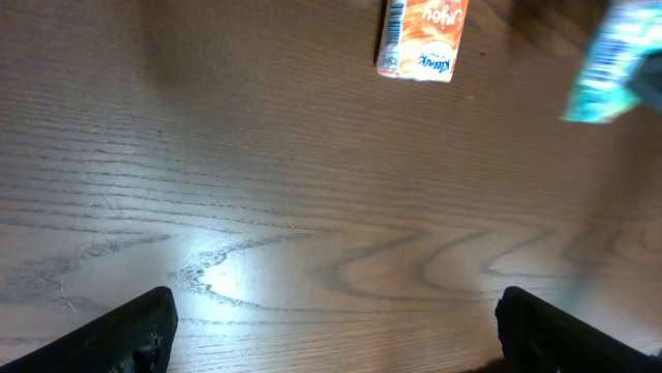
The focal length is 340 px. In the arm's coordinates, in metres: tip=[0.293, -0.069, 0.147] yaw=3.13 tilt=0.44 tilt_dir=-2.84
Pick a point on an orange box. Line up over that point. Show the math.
Orange box: pixel (424, 22)
Spot straight below the gripper: (237, 166)
Gap right in the image ≈ 0.122 m
Gap up in the image ≈ 0.096 m
Image right, in the arm's axes = (cos(yaw), sin(yaw)) = (cos(3.13), sin(3.13)) = (-1.000, 0.012)
Image up, in the arm's axes = (-sin(yaw), cos(yaw)) = (-0.012, -1.000)
Move = gap right × image right + gap up × image up = 0.122 × (-1.000, 0.012) + 0.096 × (-0.012, -1.000) = (-0.123, -0.095) m
Target = tip + move = (0.293, -0.069) + (-0.123, -0.095) = (0.170, -0.164) m
Distance to move = √((-0.123)² + (-0.095)²) = 0.155 m
Lined up to begin with (within 0.02 m)? 0.155 ≥ 0.02, so no
